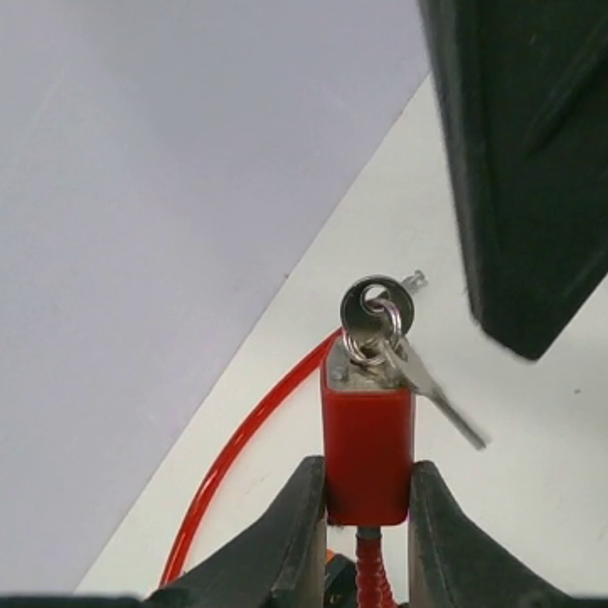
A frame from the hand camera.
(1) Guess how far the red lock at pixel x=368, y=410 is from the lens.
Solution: 12.1 centimeters.
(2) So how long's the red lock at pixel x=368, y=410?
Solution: 3.2 centimeters.
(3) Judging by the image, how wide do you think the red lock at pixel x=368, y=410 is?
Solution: 1.7 centimeters.
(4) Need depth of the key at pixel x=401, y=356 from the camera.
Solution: 12.5 centimeters.
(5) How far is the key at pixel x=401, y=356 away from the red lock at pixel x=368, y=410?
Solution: 1.3 centimeters.
